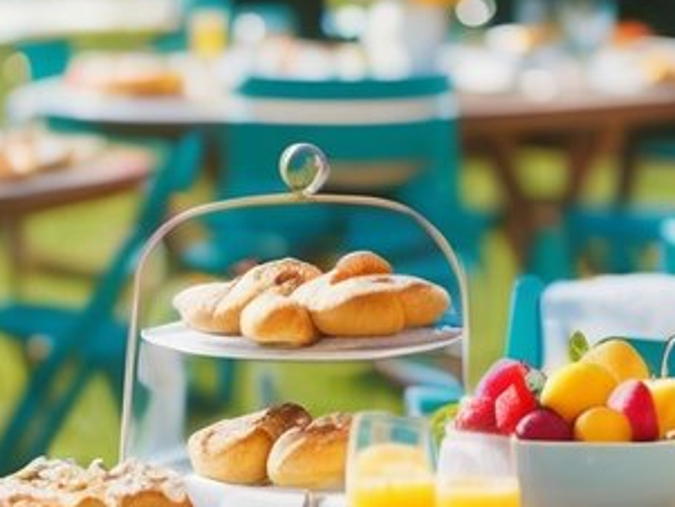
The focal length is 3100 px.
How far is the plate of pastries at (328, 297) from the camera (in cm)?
340.4
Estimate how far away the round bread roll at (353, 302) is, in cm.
338.7
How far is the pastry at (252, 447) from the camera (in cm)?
344.7
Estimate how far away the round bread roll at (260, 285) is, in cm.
348.6
